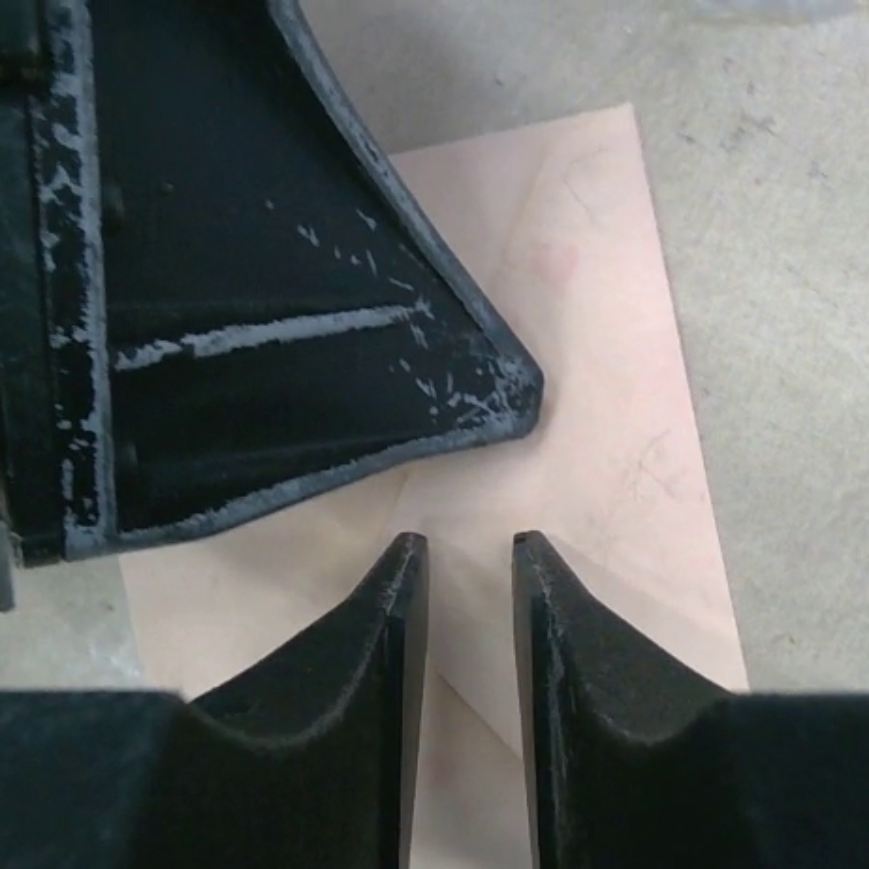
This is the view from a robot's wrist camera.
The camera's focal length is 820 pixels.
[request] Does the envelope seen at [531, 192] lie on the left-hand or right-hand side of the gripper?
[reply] Right
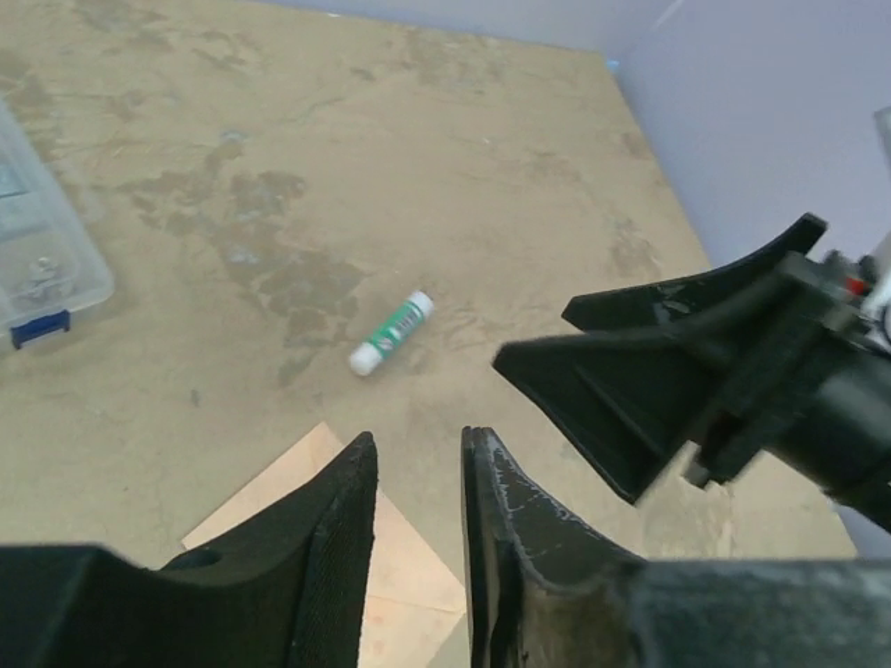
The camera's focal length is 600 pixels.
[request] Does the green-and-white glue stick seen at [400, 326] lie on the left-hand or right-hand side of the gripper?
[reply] Left
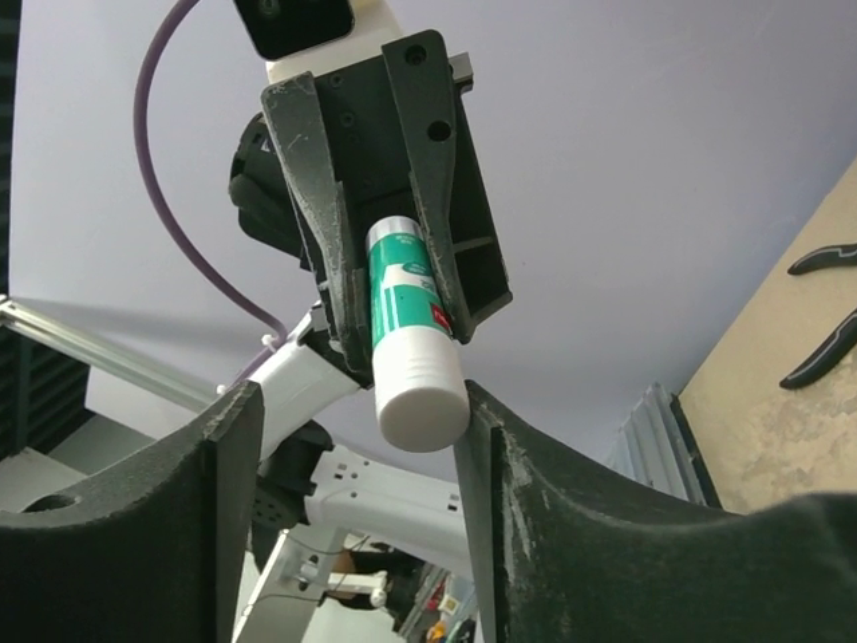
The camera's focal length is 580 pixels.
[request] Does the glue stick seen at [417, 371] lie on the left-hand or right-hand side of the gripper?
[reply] Right
